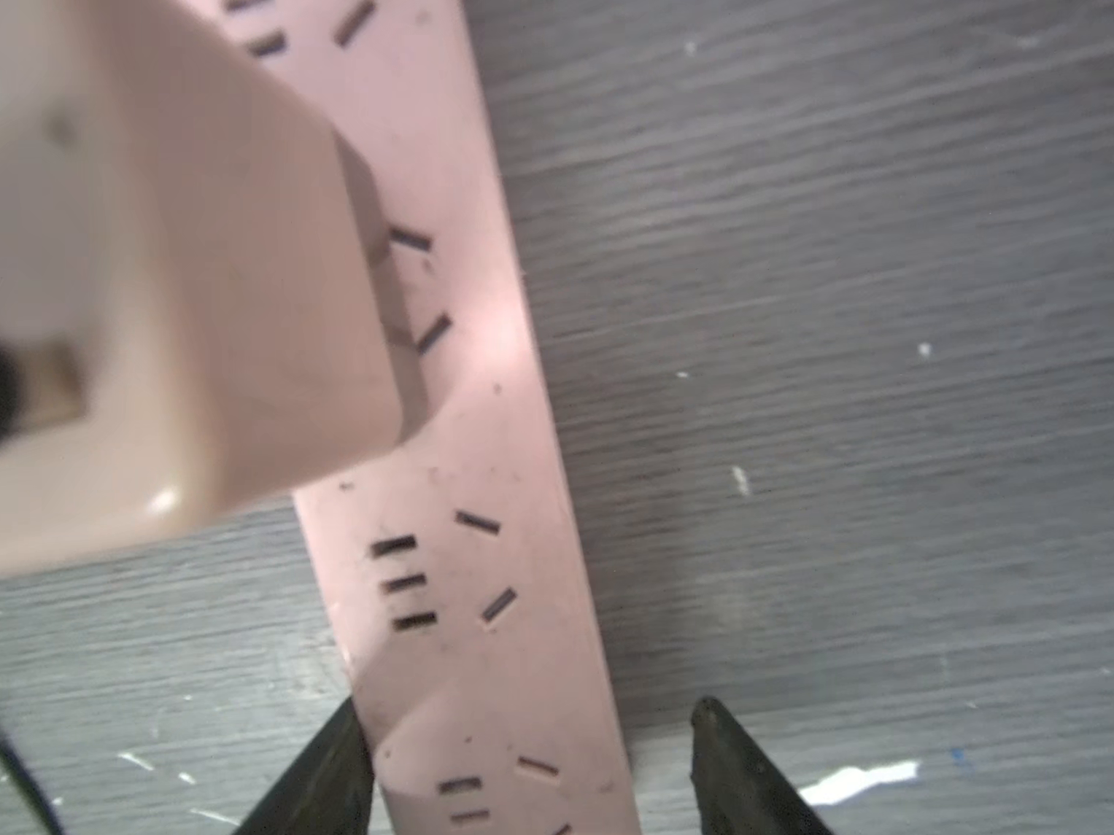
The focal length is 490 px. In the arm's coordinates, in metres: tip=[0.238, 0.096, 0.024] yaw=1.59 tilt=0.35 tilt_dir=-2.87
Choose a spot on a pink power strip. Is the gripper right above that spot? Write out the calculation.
Pink power strip: at (470, 453)
Going straight down, the gripper lands at: (557, 720)
Error right in the picture ≈ -0.013 m
Error up in the picture ≈ 0.050 m
Picture right, in the arm's axes = (cos(yaw), sin(yaw)) = (cos(1.59), sin(1.59)) = (-0.019, 1.000)
Picture up, in the arm's axes = (-sin(yaw), cos(yaw)) = (-1.000, -0.019)
Move = error right × picture right + error up × picture up = -0.013 × (-0.019, 1.000) + 0.050 × (-1.000, -0.019) = (-0.050, -0.014) m
New position = tip + move = (0.238, 0.096) + (-0.050, -0.014) = (0.188, 0.082) m
Distance to move = √((-0.050)² + (-0.014)²) = 0.052 m
Lined up (within 0.02 m)? 0.052 ≥ 0.02, so no
